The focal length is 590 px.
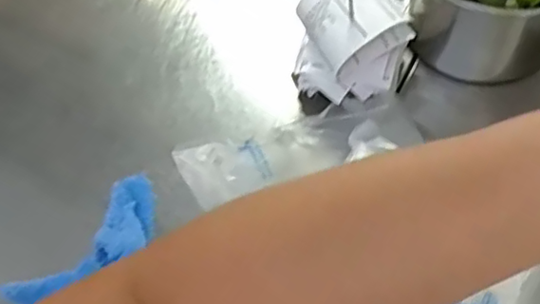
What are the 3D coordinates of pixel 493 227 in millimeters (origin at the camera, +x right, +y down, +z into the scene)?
(80, 27, 208)

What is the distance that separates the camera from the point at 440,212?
0.202 meters

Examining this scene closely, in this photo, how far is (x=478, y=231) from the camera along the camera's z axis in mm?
208

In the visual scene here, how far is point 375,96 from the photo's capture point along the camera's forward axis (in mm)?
519

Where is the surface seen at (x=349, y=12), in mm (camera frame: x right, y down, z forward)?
(69, -120, 497)

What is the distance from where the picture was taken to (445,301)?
8.95 inches

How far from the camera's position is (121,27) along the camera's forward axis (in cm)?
64.5

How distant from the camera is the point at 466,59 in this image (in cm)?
56.3

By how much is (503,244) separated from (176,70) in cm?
44.3

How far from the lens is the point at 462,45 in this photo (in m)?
0.553

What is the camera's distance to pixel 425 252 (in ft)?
0.683

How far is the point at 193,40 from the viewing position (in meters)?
0.619

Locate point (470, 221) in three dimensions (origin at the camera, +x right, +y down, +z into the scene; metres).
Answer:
(0.071, 0.025, 0.206)
